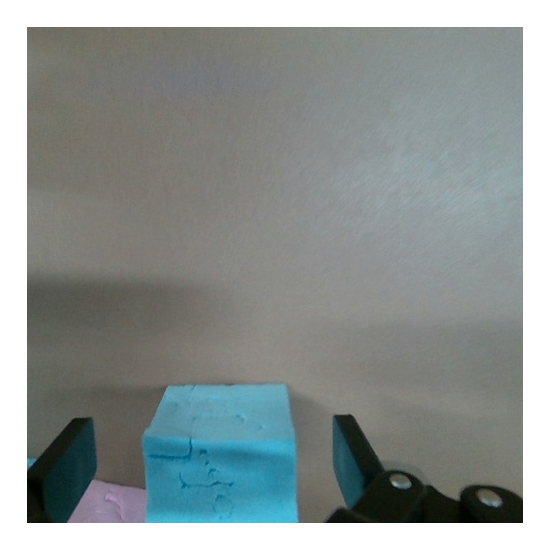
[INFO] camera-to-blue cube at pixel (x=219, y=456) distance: 5.8 inches
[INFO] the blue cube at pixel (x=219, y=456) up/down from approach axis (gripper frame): Down 0.2 inches
